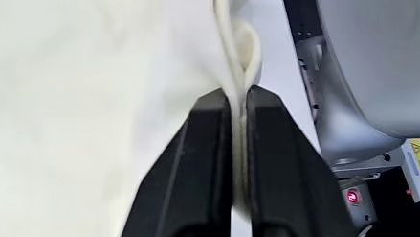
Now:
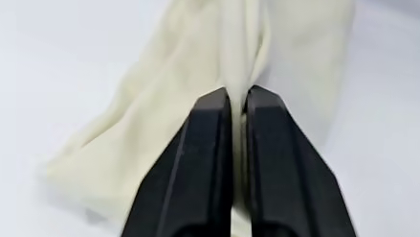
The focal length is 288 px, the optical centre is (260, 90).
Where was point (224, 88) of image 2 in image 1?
on the gripper
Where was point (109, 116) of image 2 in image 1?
out of view
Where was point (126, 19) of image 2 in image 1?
out of view
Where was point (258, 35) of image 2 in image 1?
moved
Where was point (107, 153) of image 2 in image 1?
out of view
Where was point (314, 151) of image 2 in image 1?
on the gripper
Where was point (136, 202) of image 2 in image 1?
on the gripper
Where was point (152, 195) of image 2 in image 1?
on the gripper
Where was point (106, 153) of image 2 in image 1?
out of view
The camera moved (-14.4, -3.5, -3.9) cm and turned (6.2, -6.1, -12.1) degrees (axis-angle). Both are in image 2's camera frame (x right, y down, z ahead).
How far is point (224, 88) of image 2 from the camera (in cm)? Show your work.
In image 1: it moves with the camera, so can't triangulate
Estimated depth ~ 8.8 cm
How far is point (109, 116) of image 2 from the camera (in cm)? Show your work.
In image 1: out of view, so can't triangulate
Estimated depth ~ 17.9 cm
